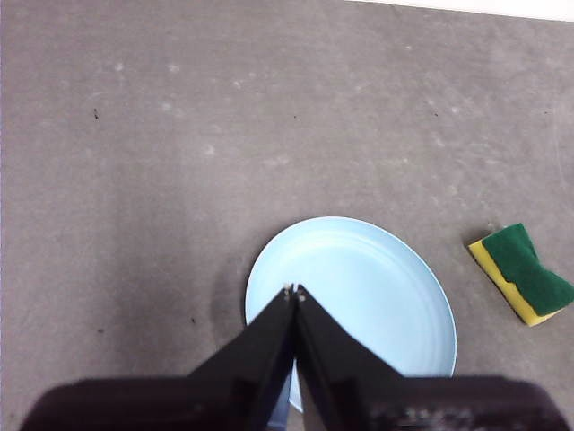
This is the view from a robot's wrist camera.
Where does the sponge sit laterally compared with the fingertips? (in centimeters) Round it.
right: 25

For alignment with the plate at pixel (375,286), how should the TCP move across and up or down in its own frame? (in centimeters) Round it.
right: 8, down: 14

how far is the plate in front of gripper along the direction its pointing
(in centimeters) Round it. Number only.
25

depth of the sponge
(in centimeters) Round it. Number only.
42

